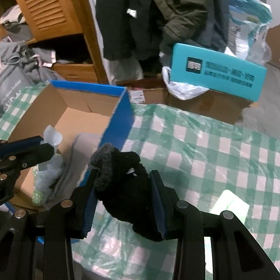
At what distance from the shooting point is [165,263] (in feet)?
0.740

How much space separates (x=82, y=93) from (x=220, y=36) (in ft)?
1.508

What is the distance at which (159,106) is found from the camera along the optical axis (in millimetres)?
378

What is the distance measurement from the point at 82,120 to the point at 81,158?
125 millimetres

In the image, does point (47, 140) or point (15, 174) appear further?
point (47, 140)

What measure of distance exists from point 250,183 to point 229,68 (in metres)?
0.355

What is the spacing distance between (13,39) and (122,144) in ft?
3.945

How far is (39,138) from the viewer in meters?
0.147

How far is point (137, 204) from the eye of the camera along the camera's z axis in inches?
4.00

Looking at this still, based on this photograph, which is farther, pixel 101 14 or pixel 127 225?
pixel 101 14

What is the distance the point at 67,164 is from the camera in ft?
1.021

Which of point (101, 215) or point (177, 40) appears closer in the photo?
point (101, 215)

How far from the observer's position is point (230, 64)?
1.336 ft

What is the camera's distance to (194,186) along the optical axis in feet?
0.999

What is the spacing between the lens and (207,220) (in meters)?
0.070

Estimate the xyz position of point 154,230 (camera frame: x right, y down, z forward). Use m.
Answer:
(0.012, 0.068, 0.105)

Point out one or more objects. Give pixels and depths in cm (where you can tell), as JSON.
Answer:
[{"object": "cloth", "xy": [53, 135], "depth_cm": 16.1}, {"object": "green-checked tablecloth", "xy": [220, 154], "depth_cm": 32.9}, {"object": "teal box", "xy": [218, 74], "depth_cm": 44.4}, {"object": "black knitted glove", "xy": [123, 187], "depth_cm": 10.6}, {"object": "wooden wardrobe", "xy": [49, 8]}, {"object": "pale green packet", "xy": [230, 205], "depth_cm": 27.7}]

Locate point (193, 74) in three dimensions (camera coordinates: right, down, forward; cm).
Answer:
(18.4, -21.3, 47.3)
